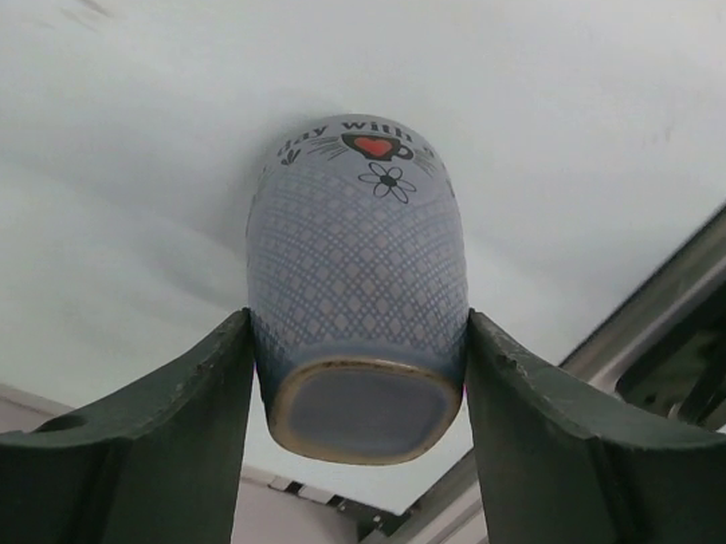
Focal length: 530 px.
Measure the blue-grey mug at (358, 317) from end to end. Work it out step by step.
True span ≈ 10.0 cm
Edges: (352, 115), (363, 462)
Apparent span = √((363 - 352)² + (462 - 115)²) = 347 px
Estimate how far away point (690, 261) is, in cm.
23.6
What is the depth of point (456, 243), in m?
0.148
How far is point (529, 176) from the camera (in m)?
0.202
